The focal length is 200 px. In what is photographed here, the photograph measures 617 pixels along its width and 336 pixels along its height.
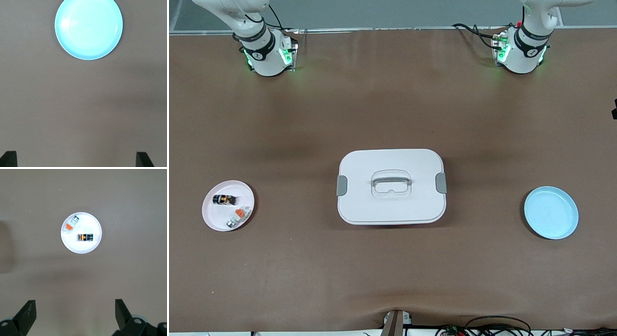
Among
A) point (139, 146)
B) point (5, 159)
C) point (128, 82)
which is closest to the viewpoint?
point (5, 159)

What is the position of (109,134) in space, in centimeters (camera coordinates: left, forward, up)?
(-8.3, 63.7, -16.2)

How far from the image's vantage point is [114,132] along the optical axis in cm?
63.5

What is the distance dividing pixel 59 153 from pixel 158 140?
1.063ft

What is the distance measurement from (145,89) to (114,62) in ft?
0.413

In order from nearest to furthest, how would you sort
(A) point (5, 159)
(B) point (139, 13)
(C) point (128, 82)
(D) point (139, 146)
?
1. (A) point (5, 159)
2. (B) point (139, 13)
3. (C) point (128, 82)
4. (D) point (139, 146)

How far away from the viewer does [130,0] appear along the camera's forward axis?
1.801ft

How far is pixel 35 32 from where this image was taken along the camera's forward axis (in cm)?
57.9

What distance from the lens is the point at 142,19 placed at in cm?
55.8

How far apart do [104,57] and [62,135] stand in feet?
0.913

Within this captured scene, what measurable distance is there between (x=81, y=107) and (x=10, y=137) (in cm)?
25.3

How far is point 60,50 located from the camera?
587 mm

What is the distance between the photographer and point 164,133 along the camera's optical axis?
62.8 cm

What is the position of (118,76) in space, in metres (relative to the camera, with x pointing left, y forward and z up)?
(-0.103, 0.596, 0.020)

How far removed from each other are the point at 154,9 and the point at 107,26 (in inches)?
5.46

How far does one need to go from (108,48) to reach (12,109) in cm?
34.7

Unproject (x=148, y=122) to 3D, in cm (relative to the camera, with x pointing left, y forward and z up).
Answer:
(-20.4, 62.3, -12.4)

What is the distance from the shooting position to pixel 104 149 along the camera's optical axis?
0.648 meters

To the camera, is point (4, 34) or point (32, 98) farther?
point (32, 98)

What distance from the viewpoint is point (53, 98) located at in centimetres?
61.9

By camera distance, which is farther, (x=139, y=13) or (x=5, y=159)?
(x=139, y=13)

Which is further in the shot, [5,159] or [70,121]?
[70,121]

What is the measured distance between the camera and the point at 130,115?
0.620 meters
